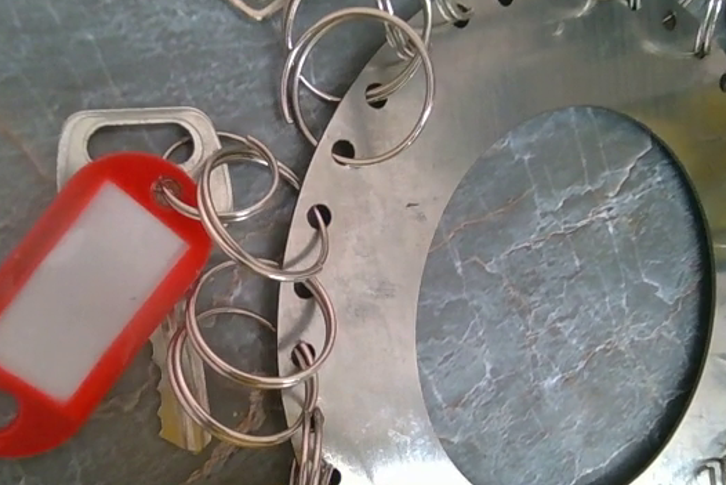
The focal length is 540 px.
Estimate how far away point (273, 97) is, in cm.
8.8
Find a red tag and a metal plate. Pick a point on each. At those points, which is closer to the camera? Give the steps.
Red tag: at (111, 257), depth ≈ 7.7 cm
Metal plate: at (540, 54), depth ≈ 10.8 cm
Compare the depths: 7.7 < 10.8
Closer to the camera: red tag
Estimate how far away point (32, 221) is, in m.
0.08
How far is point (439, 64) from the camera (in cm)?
9.9
